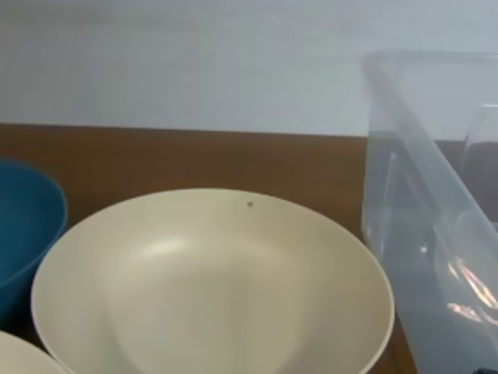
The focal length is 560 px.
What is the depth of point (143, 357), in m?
0.328
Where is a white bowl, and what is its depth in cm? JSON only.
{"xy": [216, 299], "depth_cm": 37.3}
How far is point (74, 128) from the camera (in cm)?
63.2
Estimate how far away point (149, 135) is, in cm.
61.4
